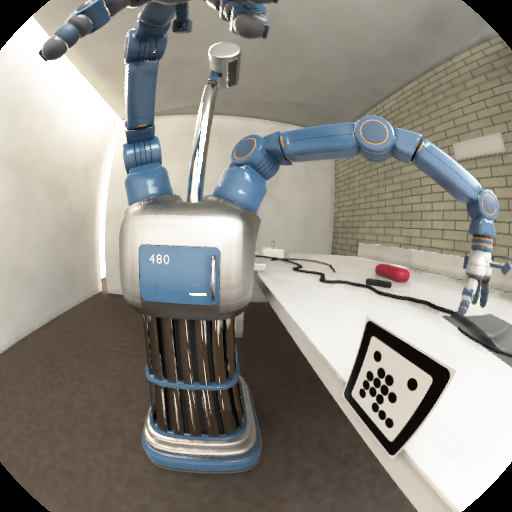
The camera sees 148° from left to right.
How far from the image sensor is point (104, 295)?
208.4 centimetres

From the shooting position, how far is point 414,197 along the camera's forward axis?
122.6 centimetres

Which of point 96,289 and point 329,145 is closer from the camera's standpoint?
point 329,145

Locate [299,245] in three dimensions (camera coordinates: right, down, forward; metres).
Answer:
(0.570, -0.137, 2.549)

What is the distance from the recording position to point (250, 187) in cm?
48.1

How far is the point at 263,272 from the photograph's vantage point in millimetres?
768

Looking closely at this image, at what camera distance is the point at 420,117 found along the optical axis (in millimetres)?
959

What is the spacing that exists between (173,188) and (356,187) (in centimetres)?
221.2

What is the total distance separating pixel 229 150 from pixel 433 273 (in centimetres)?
247.1

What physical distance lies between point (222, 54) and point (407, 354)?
0.84 meters

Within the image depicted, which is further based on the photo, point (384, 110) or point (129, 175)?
point (384, 110)

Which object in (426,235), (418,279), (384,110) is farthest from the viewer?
(384,110)

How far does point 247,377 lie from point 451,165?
136.5cm

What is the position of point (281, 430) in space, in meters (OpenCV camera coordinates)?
(0.121, 0.827, 0.676)

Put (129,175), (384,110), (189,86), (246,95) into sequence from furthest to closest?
1. (246,95)
2. (189,86)
3. (384,110)
4. (129,175)

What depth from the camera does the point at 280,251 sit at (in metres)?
1.26

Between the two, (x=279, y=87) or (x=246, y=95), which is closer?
(x=279, y=87)

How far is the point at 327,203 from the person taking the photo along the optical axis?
254.5 centimetres

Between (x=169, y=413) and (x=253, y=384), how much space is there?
0.68 meters

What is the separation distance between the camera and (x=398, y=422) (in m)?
0.07

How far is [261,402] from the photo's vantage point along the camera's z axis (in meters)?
0.88

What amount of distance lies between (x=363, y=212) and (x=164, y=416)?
92.09 inches

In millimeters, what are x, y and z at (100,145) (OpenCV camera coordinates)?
(-2064, -1466, 1761)
